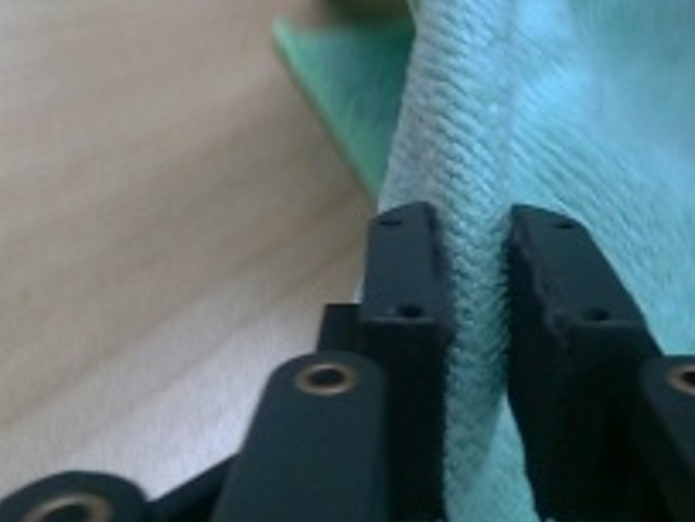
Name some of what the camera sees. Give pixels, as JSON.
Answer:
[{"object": "cloth", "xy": [587, 76]}]

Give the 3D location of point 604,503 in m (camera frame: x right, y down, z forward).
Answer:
(0.027, 0.025, 0.075)

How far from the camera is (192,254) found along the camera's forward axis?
160mm

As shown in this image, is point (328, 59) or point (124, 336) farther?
point (328, 59)

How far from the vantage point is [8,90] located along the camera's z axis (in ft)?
0.582

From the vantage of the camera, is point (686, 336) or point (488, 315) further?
point (686, 336)

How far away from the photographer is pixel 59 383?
5.44 inches

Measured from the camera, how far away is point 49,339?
0.470 feet

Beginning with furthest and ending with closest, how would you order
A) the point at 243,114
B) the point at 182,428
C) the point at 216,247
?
the point at 243,114 → the point at 216,247 → the point at 182,428

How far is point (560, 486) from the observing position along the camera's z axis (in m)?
0.075

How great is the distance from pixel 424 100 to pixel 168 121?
88 millimetres

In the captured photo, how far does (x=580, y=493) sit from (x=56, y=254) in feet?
0.384

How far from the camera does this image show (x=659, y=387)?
6.8 cm

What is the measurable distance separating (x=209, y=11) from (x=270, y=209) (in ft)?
0.229

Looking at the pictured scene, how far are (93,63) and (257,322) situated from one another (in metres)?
0.082

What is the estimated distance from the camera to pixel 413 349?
0.250ft

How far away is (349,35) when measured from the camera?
0.207 meters

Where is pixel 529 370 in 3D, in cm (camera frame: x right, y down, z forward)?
(2.2, 1.3, 8.7)
